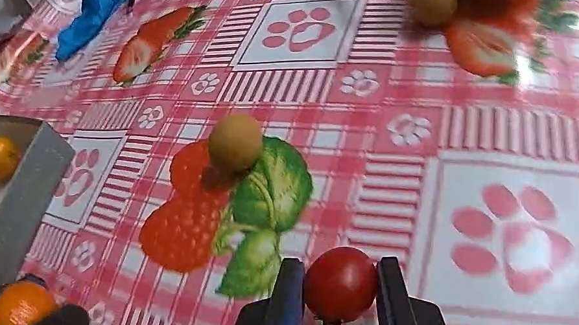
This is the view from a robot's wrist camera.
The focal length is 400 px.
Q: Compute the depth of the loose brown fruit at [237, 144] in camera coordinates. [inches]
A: I'd say 6.8 in.
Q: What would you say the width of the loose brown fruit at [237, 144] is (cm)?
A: I'd say 2.6 cm.
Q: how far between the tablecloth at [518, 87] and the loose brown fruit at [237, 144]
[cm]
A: I get 13.4 cm.
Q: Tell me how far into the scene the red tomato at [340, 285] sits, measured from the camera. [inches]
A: Looks like 4.3 in.
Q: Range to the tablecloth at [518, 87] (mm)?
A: 175 mm.
